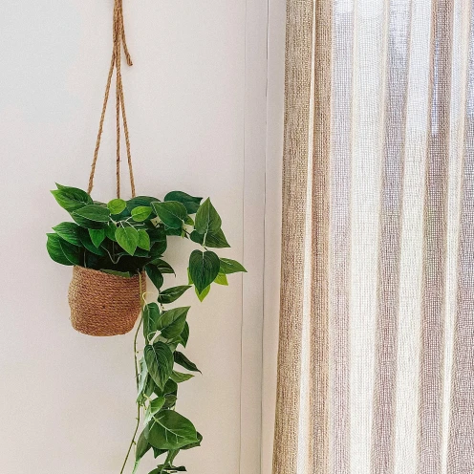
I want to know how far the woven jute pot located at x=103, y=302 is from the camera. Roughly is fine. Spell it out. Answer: one hundred forty-five centimetres
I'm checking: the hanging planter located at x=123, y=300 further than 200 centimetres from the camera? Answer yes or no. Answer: no
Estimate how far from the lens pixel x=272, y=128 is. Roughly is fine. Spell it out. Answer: one hundred sixty-three centimetres
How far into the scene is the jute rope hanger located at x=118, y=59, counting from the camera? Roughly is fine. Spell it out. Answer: one hundred fifty-eight centimetres
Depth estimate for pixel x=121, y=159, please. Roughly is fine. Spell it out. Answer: one hundred sixty centimetres
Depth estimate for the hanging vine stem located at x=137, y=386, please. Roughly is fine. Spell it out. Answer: one hundred sixty centimetres
